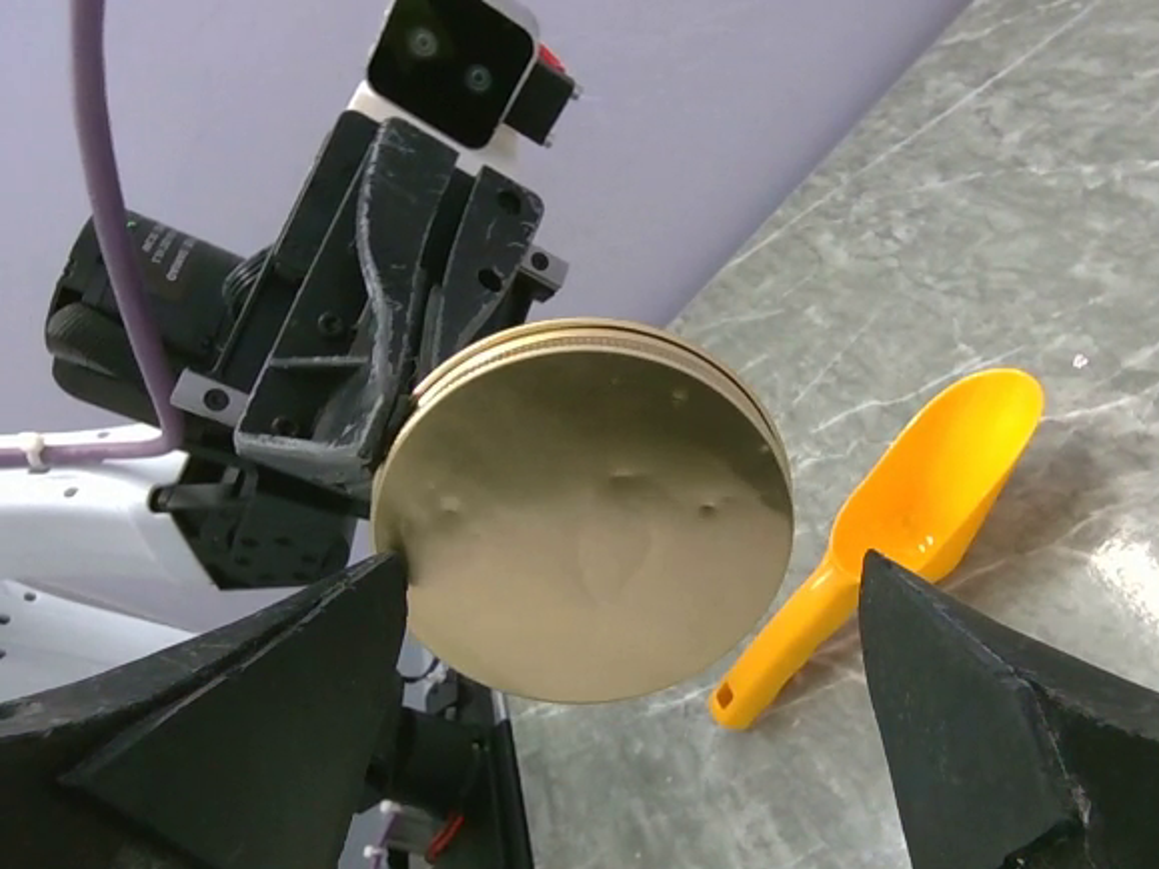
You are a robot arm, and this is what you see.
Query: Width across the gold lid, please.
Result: ~77 millimeters
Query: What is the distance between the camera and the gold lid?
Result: ~143 millimeters
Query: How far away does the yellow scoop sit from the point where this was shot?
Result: ~387 millimeters
